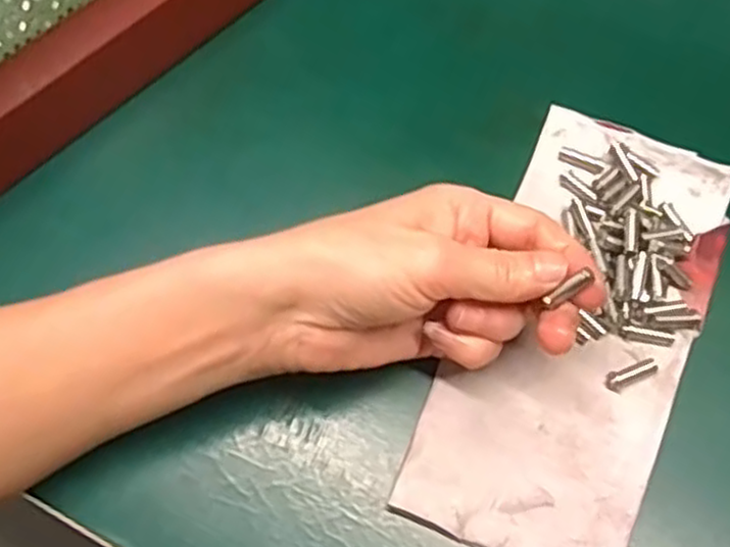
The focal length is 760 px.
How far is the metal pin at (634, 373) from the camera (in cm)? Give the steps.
Opposite edges: (606, 387), (657, 362)
Real span ≈ 2.2 cm
Span in pixels = sqrt((657 - 606)^2 + (387 - 362)^2) = 57 px
Distance from the camera = focal length * real span / span in pixels = 760 * 2.2 / 57 = 29.3 cm
